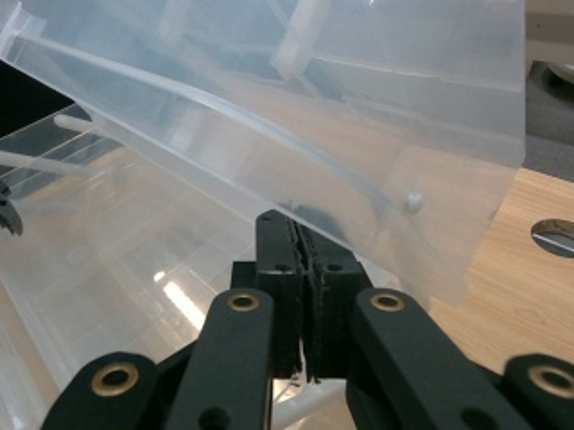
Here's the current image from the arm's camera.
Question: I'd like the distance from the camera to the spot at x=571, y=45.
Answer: 46.1 inches

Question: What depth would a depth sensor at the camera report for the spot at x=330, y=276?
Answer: 3.0 inches

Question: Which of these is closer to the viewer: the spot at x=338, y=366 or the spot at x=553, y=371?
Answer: the spot at x=553, y=371

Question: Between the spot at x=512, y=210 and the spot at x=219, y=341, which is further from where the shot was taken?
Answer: the spot at x=512, y=210

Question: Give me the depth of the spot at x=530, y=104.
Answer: 65.0 inches

